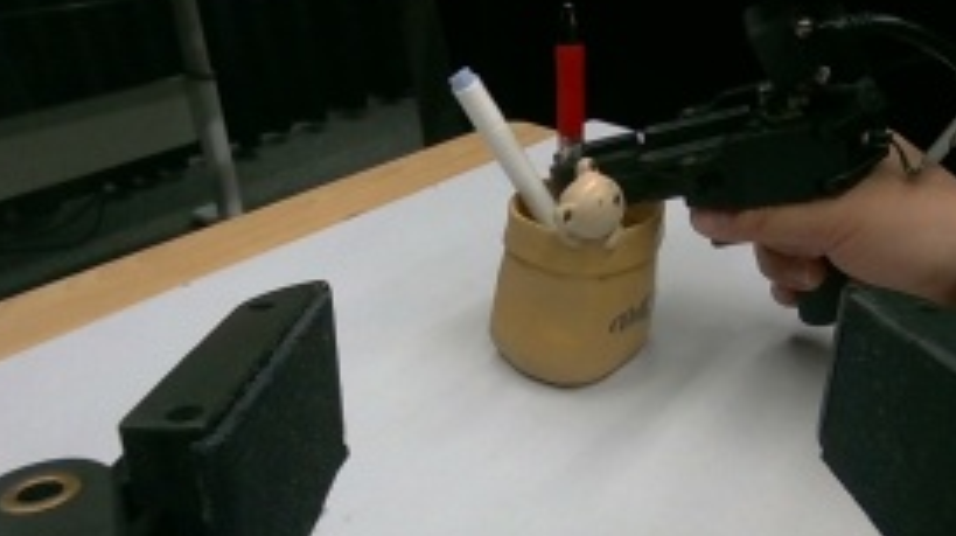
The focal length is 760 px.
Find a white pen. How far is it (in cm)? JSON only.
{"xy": [481, 106], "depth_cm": 34.5}
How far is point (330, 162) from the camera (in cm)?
233.8
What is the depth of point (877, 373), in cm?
9.7
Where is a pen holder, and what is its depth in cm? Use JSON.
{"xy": [572, 299], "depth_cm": 34.0}
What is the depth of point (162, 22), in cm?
201.6
